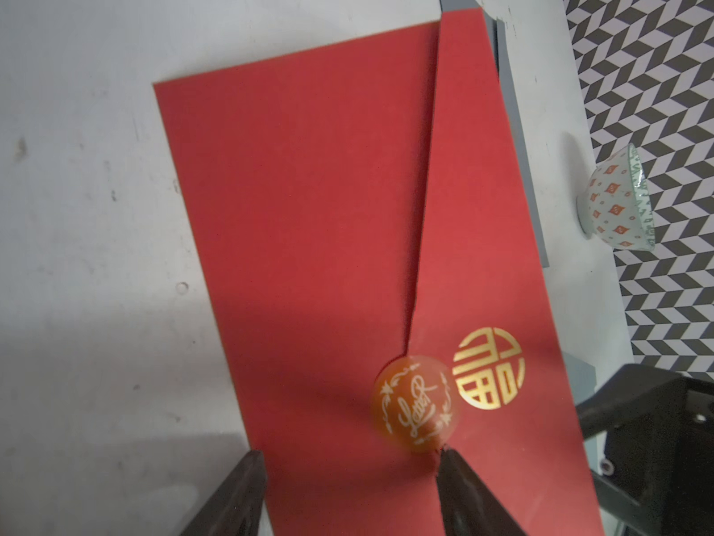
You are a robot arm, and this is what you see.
Input: Is a gripper opening of 5 centimeters too small to fit around the round orange seal? Reply YES or NO.
Output: NO
Input: To get to the patterned bowl seen at x=615, y=211 in this view, which way must the round orange seal slide, left or right?
Output: Right
Input: When the patterned bowl seen at x=615, y=211 is moved over to the round orange seal, does it end up farther from the camera or closer to it?
Output: Closer
Input: Starting at the round orange seal in the picture, would you move down or up to reach the patterned bowl seen at x=615, y=211?
Output: Up
